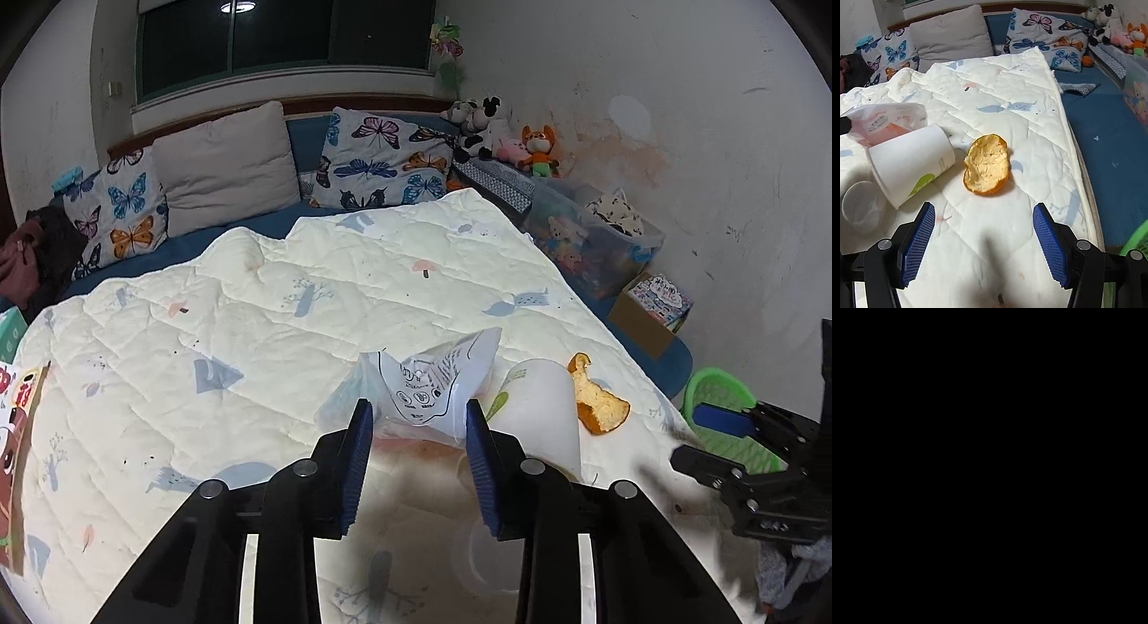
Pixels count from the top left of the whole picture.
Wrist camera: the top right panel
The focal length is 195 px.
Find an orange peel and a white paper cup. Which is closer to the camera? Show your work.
Orange peel: pixel (987, 169), depth ≈ 20.1 cm
White paper cup: pixel (911, 164), depth ≈ 17.8 cm
Compare the depths: 17.8 < 20.1
Closer: white paper cup
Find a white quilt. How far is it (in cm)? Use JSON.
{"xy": [998, 95], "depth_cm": 32.8}
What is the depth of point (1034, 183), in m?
0.197
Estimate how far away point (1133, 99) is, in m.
0.677
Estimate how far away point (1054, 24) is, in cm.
107.8
